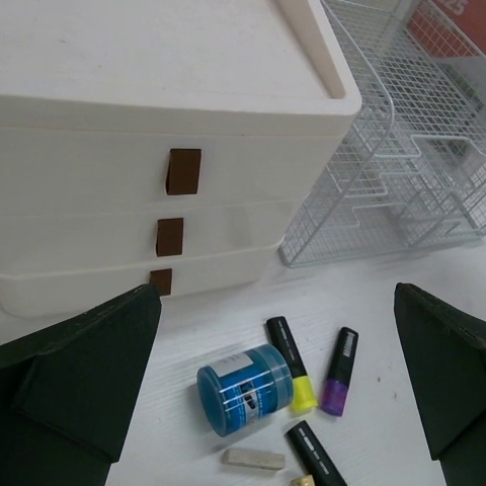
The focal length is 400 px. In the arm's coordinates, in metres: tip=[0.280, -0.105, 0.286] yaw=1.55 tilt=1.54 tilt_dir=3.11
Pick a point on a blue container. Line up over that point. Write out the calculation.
Blue container: pixel (244, 387)
Spot straight below the gripper: (175, 442)
Gap right in the image: about 0.046 m
Gap up in the image: about 0.036 m
Image right, in the arm's axes = (cos(yaw), sin(yaw)) = (cos(1.55), sin(1.55)) = (0.021, 1.000)
Image up, in the arm's axes = (-sin(yaw), cos(yaw)) = (-1.000, 0.021)
Move = gap right * image right + gap up * image up = 0.046 * (0.021, 1.000) + 0.036 * (-1.000, 0.021) = (-0.035, 0.047) m
Goal = tip + move = (0.280, -0.105) + (-0.035, 0.047) = (0.245, -0.058) m
Distance to move = sqrt((-0.035)^2 + 0.047^2) = 0.059 m
Lined up before moving (within 0.02 m)? 0.059 >= 0.02, so no
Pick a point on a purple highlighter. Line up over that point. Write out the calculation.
Purple highlighter: pixel (339, 375)
Spot straight below the gripper: (175, 442)
Gap right in the image: about 0.164 m
Gap up in the image: about 0.076 m
Image right, in the arm's axes = (cos(yaw), sin(yaw)) = (cos(1.55), sin(1.55)) = (0.021, 1.000)
Image up, in the arm's axes = (-sin(yaw), cos(yaw)) = (-1.000, 0.021)
Move = gap right * image right + gap up * image up = 0.164 * (0.021, 1.000) + 0.076 * (-1.000, 0.021) = (-0.073, 0.166) m
Goal = tip + move = (0.280, -0.105) + (-0.073, 0.166) = (0.207, 0.061) m
Distance to move = sqrt((-0.073)^2 + 0.166^2) = 0.181 m
Lined up before moving (within 0.02 m)? 0.181 >= 0.02, so no
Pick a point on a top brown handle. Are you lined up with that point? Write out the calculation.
Top brown handle: pixel (183, 169)
Spot straight below the gripper: (175, 442)
Gap right in the image: about -0.042 m, ignoring height (the point only appears right of the landing spot because of the viewpoint)
Gap up in the image: about 0.125 m
Image right, in the arm's axes = (cos(yaw), sin(yaw)) = (cos(1.55), sin(1.55)) = (0.021, 1.000)
Image up, in the arm's axes = (-sin(yaw), cos(yaw)) = (-1.000, 0.021)
Move = gap right * image right + gap up * image up = -0.042 * (0.021, 1.000) + 0.125 * (-1.000, 0.021) = (-0.126, -0.039) m
Goal = tip + move = (0.280, -0.105) + (-0.126, -0.039) = (0.154, -0.144) m
Distance to move = sqrt((-0.126)^2 + (-0.039)^2) = 0.132 m
Lined up (within 0.02 m)? 0.132 >= 0.02, so no
